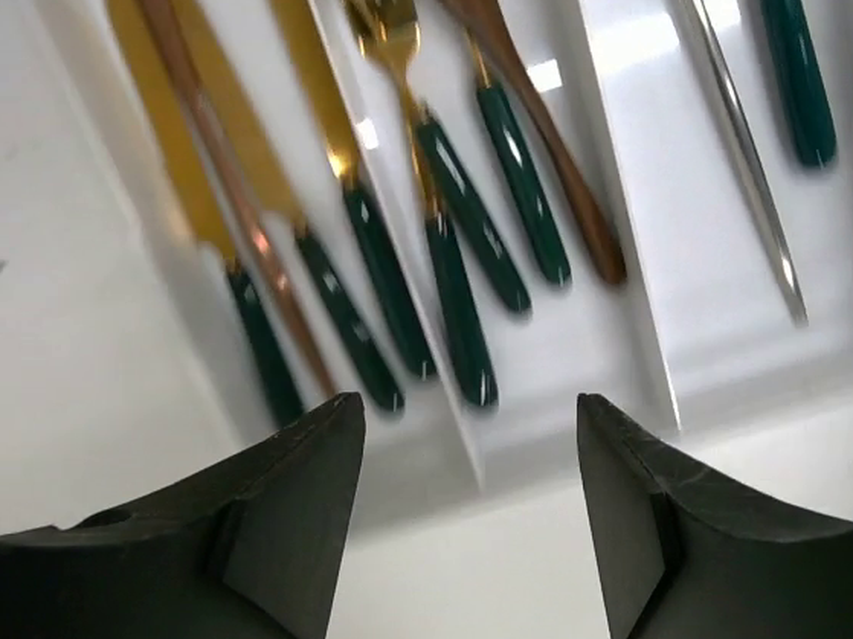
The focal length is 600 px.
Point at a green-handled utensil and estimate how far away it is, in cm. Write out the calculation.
Pixel: (788, 34)
Endpoints: (775, 71), (816, 61)
Size in the image = √((816 − 775)² + (71 − 61)²) = 42 px
Actual size ≈ 1.4 cm
Distance from the camera = focal length × actual size / size in the image = 600 × 1.4 / 42 = 20.0 cm
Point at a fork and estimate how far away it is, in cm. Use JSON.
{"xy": [382, 11], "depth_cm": 20.5}
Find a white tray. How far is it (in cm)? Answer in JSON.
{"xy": [696, 348], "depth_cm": 25.5}
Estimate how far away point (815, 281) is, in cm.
24.8
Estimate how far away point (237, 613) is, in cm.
7.7
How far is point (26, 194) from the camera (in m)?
0.229
